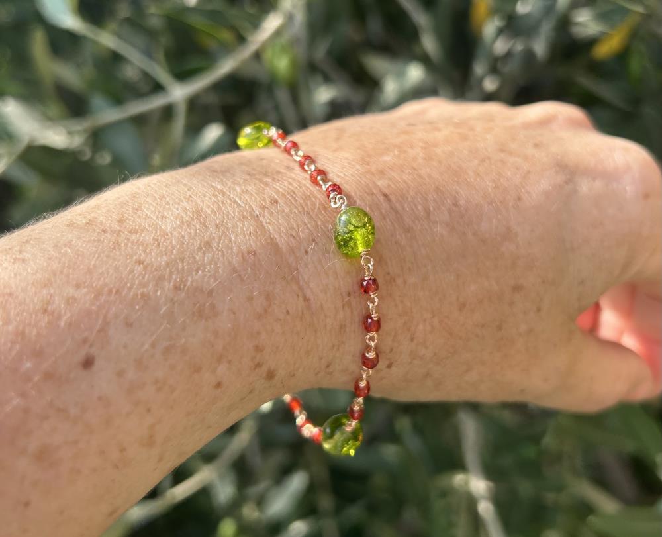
**Question:** Along whichever side is longest, how long is the beaded bracelet at pixel (351, 245)? Use mm.
**Answer:** 68 mm

**Question:** Can you tell how far the green bead at pixel (353, 231) is from the camera? Use mm.
**Answer:** 184 mm

**Question:** I'm wondering how far the green bead at pixel (353, 231) is from the beaded bracelet at pixel (351, 245). Use mm.
**Answer:** 3 mm

